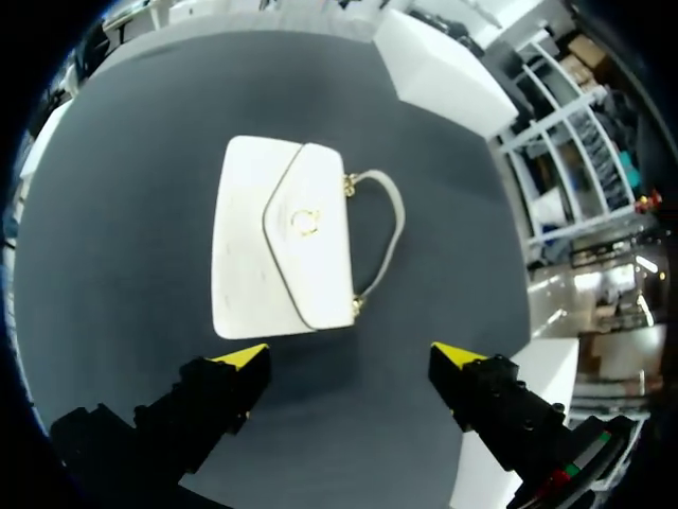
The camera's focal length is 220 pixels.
1. So how far is the small gold clasp at [305, 222] from the strap at [398, 211]?
[A] 6.4 inches
[B] 14.5 inches
[C] 9.7 inches
[D] 4.3 inches
A
2. So how far is the surface at [440, 141] from the surface at [506, 259]?
[A] 19.7 inches
[B] 33.4 inches
[C] 56.5 inches
[D] 11.7 inches
D
3. So how far is the surface at [359, 293] from the surface at [226, 323]?
[A] 6.3 inches
[B] 13.1 inches
[C] 3.0 inches
[D] 1.5 inches
A
4. So how far is the surface at [352, 205] from the surface at [409, 338]?
[A] 1.8 inches
[B] 7.7 inches
[C] 0.9 inches
[D] 3.8 inches
B
5. In this picture, how far from the camera is the surface at [352, 205]?
[A] 21.5 inches
[B] 11.5 inches
B
6. Quick one: depth of the strap at [398, 211]?
[A] 5.7 inches
[B] 12.5 inches
B
7. How far off is the small gold clasp at [305, 222] from whoever took this picture?
[A] 1.7 inches
[B] 4.8 inches
[C] 2.8 inches
[D] 8.0 inches
D
